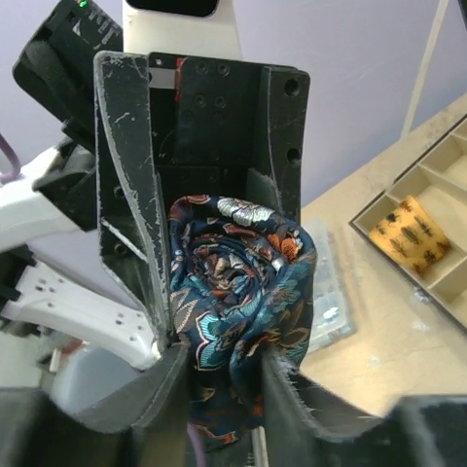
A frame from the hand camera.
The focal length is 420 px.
Input: What's the distance to the dark navy floral fabric necktie at (x=245, y=257) from the camera position? No need to be exact.
Output: 15 cm
